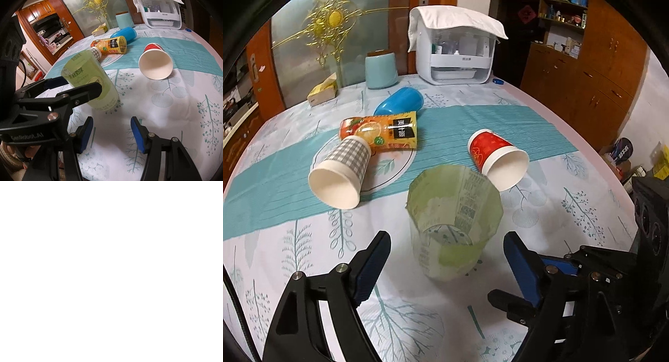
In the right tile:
I want to know how far the checked paper cup @ [339, 172] is from the camera. No need to be exact.
=> Maybe 6 in.
Can you tell how far the orange juice cup @ [381, 131] is from the camera? No need to be exact.
=> About 9 in.
Of the white appliance @ [454, 53] and pixel [381, 225], which has the smaller depth?
=> pixel [381, 225]
